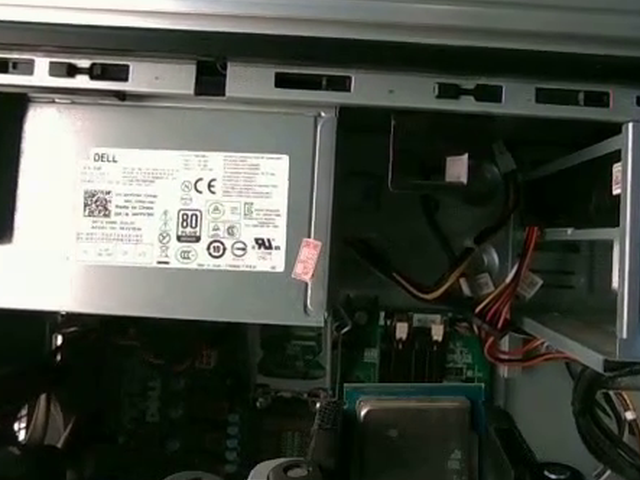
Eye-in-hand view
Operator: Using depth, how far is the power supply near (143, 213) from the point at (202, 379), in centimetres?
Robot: It's about 16.6 cm.
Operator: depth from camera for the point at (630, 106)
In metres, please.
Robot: It's roughly 0.190 m from the lens.
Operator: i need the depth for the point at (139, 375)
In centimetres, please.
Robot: The camera is 35.6 cm from the point at (139, 375).
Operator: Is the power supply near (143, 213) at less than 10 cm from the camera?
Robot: no
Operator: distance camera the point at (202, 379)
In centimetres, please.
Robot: Maybe 35.1 cm.
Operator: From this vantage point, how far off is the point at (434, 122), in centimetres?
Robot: Maybe 20.7 cm.
